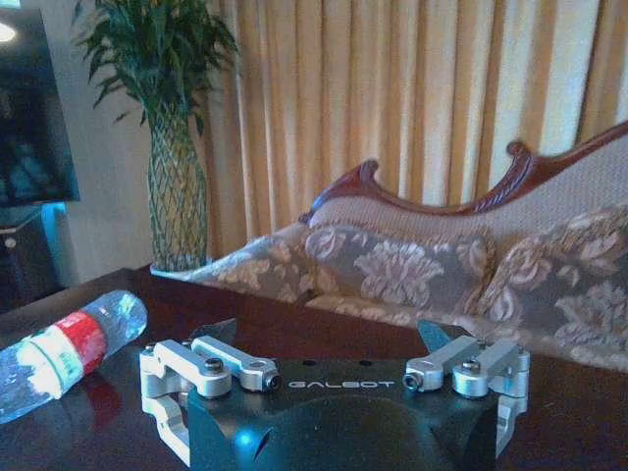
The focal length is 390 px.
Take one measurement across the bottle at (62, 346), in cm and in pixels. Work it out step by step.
Physical size ≈ 6.1 cm
Edge pixels: (51, 326), (80, 379)
Size in pixels = √((80 − 51)² + (379 − 326)²) = 60 px
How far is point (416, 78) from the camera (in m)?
1.975
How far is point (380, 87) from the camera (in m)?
2.061
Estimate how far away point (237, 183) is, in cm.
264.7
